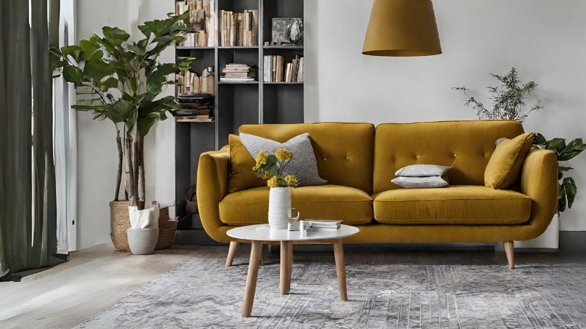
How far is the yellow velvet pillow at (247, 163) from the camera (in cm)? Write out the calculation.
Edges: (233, 134), (233, 192)
Real size ≈ 38.3 cm
Size in pixels = 192 - 134 = 58 px
Focal length ≈ 690 px
Distance = focal length · real size / size in pixels = 690 · 38.3 / 58 = 455.6 cm
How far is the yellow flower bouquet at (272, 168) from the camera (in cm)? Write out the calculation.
Edges: (258, 153), (297, 185)
Real size ≈ 24.6 cm
Size in pixels = √((297 - 258)² + (185 - 153)²) = 50 px
Distance = focal length · real size / size in pixels = 690 · 24.6 / 50 = 339.5 cm
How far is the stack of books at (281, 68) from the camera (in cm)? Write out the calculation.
Edges: (263, 68), (304, 68)
Real size ≈ 31.6 cm
Size in pixels = 304 - 263 = 41 px
Distance = focal length · real size / size in pixels = 690 · 31.6 / 41 = 531.8 cm
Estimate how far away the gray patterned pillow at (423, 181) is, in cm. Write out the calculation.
Edges: (391, 182), (447, 181)
Real size ≈ 36.1 cm
Size in pixels = √((447 - 391)² + (182 - 181)²) = 56 px
Distance = focal length · real size / size in pixels = 690 · 36.1 / 56 = 444.8 cm
